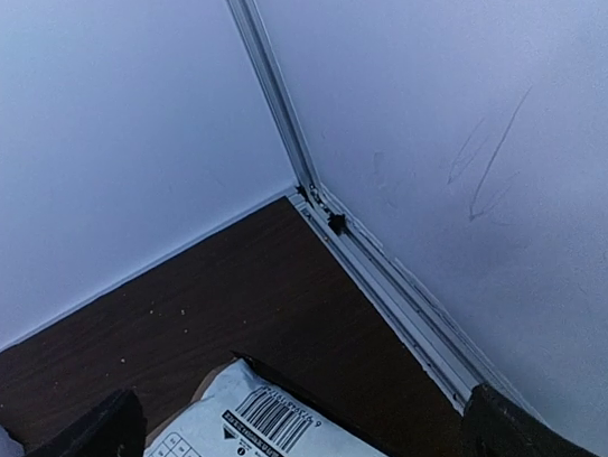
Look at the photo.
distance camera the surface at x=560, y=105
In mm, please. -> The depth is 149 millimetres.
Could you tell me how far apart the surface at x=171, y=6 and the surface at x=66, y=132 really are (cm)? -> Somewhere around 23.6 centimetres.
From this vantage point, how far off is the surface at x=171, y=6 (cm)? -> Somewhere near 44.0 centimetres.
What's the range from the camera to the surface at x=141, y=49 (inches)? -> Depth: 17.9 inches.
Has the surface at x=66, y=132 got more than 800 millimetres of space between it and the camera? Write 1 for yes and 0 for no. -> 0
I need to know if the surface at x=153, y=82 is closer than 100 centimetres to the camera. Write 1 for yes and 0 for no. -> 1
